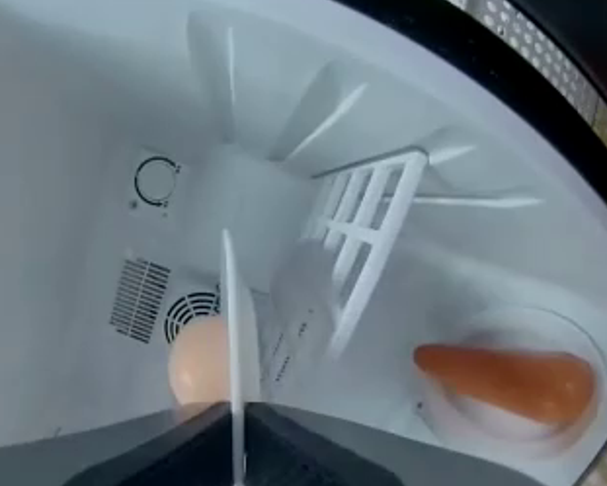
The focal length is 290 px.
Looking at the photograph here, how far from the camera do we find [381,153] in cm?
13.3

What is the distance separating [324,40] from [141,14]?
0.190 feet

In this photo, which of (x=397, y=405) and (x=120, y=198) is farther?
(x=397, y=405)

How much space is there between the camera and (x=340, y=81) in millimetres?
88

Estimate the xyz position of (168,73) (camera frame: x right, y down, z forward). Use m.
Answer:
(-0.056, -0.077, 0.112)

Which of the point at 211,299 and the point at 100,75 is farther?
the point at 211,299

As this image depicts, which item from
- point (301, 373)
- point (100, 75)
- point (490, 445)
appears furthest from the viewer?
point (301, 373)

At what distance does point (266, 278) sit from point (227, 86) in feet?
0.665

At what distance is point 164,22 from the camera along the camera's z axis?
2.95 inches

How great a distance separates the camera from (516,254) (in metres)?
0.200

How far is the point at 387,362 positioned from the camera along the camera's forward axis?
12.92 inches

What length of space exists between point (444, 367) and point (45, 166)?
1.172 ft

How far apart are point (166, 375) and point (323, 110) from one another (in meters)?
0.312

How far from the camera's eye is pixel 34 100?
108 mm

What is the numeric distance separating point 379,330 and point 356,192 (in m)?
0.211

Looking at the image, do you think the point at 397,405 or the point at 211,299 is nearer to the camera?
the point at 211,299

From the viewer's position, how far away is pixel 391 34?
0.217 ft

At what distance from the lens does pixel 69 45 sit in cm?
9.0

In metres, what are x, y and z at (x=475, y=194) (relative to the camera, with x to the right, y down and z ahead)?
(0.079, -0.023, 0.131)

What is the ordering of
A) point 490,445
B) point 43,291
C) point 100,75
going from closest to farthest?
point 100,75
point 43,291
point 490,445

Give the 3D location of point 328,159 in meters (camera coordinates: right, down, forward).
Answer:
(0.016, -0.051, 0.180)

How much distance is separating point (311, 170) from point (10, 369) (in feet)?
0.951

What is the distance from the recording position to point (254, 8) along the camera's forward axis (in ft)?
0.219
